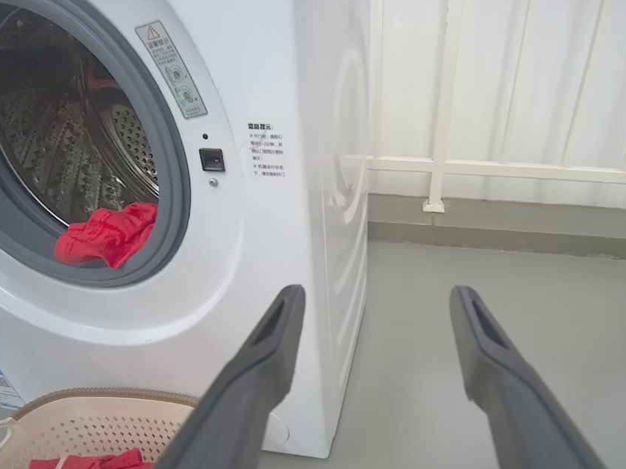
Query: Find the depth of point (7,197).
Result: 53.7 centimetres.
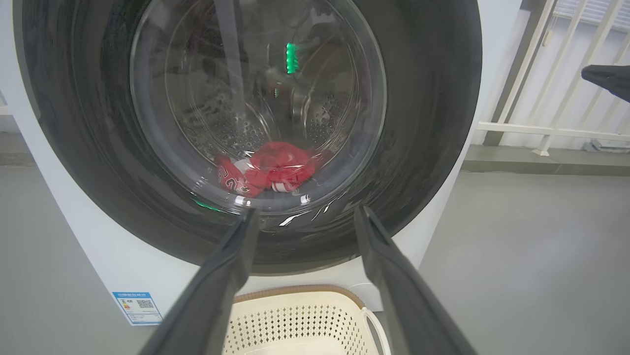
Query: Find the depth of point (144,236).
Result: 33.2 centimetres.
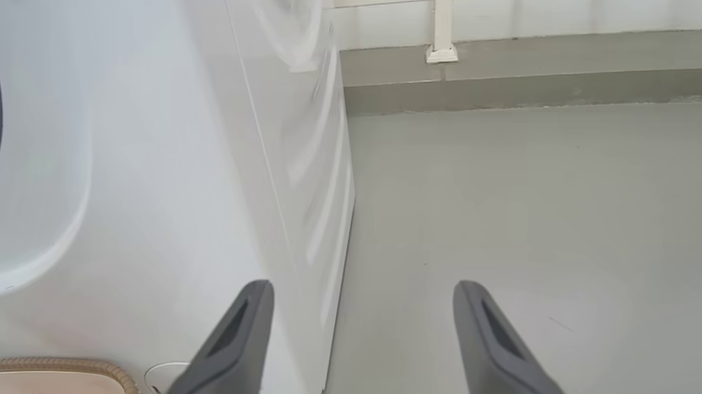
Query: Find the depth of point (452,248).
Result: 70.3 centimetres.
